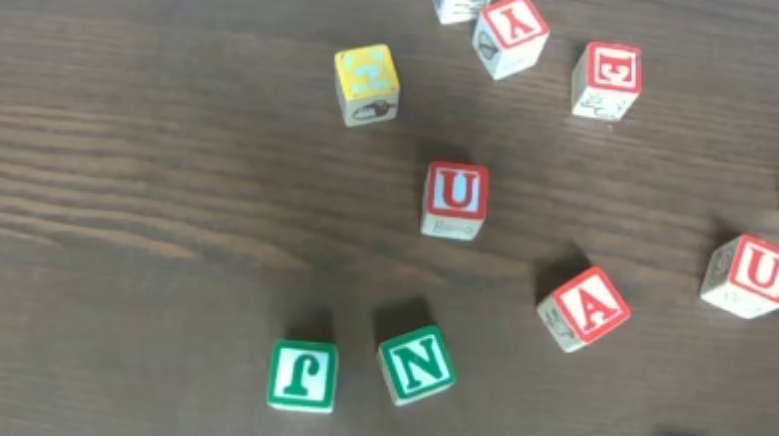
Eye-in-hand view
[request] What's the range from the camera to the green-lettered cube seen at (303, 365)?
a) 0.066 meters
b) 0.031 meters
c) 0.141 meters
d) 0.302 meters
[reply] d)
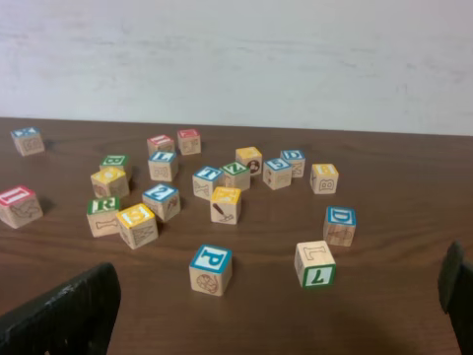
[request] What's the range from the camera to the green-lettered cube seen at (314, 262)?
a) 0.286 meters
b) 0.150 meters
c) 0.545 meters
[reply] a)
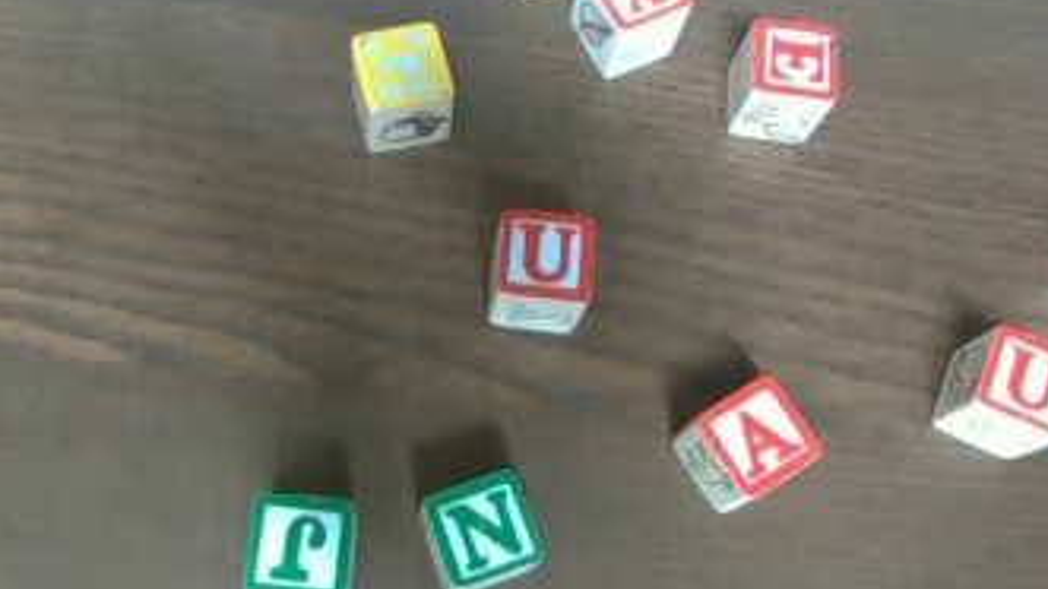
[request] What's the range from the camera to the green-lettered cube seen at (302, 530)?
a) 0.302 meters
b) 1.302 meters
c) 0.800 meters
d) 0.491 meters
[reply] a)
